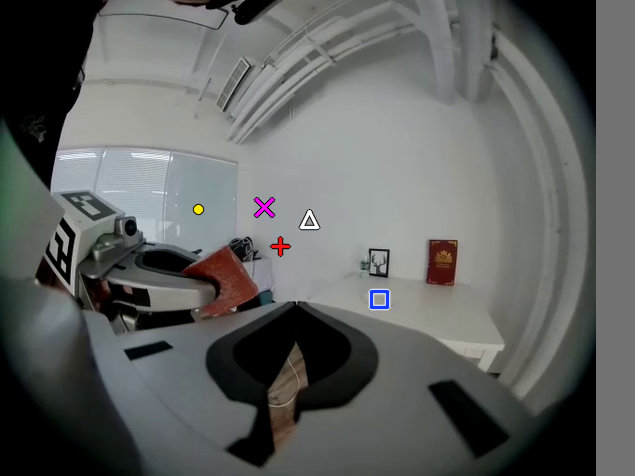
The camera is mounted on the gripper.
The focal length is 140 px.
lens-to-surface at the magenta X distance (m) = 1.95
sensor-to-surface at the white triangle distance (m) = 1.39
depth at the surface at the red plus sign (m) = 1.70
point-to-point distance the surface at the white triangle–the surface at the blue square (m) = 0.97
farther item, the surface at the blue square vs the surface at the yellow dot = surface at the yellow dot
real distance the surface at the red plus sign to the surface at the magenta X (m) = 0.64
